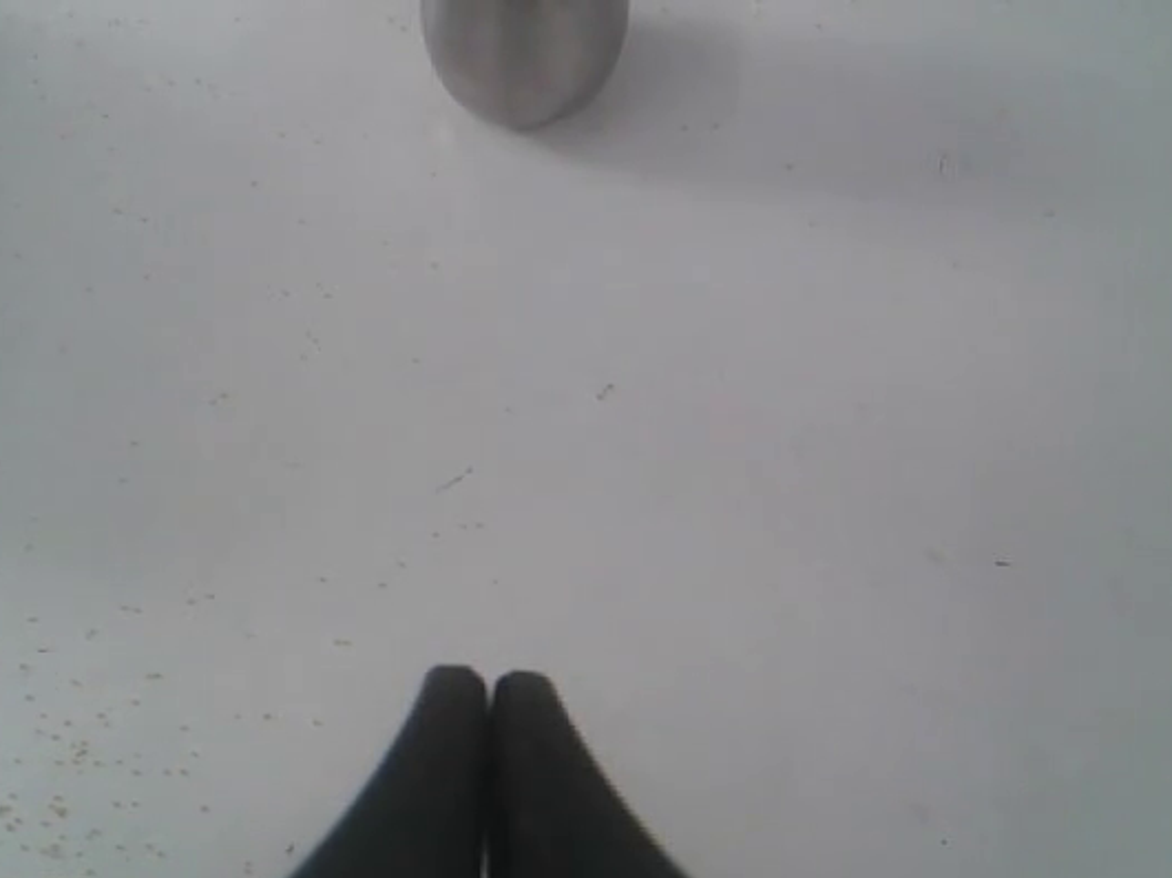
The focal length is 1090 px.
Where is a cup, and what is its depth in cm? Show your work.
Pixel: (525, 49)
Endpoints: (434, 66), (613, 66)
Span in pixels = 613 - 434 = 179 px
True span ≈ 6.5 cm
Depth = focal length · true span / span in pixels = 1090 · 6.5 / 179 = 39.6 cm
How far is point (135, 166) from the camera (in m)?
0.41
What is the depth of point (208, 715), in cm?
34.2
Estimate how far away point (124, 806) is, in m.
0.33
